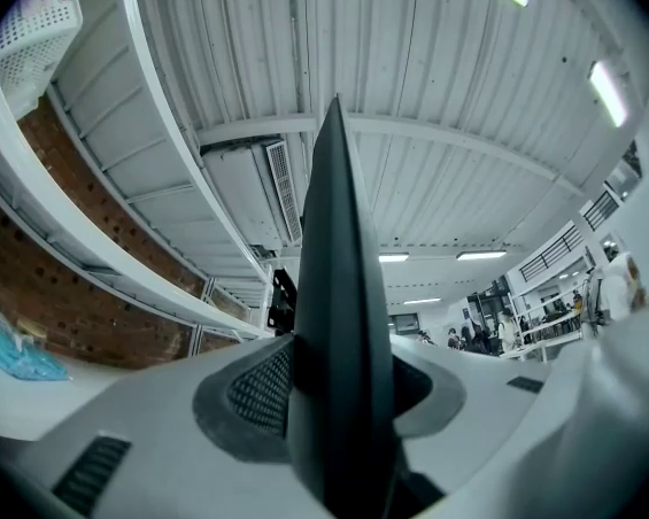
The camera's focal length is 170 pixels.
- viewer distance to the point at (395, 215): 86.0 in.
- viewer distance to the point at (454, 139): 41.8 in.
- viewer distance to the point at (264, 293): 53.5 in.
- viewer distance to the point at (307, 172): 65.9 in.
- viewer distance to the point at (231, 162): 47.5 in.
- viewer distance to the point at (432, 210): 81.7 in.
